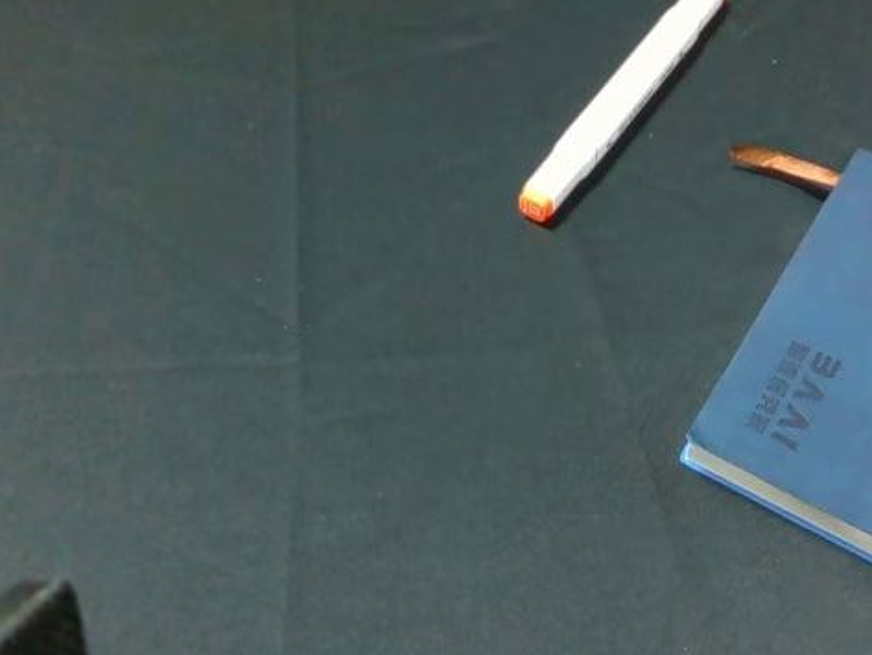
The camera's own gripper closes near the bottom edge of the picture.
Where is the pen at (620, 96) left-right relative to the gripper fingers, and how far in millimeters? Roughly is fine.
49 millimetres to the right
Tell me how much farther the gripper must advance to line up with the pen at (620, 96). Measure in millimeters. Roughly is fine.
around 370 millimetres
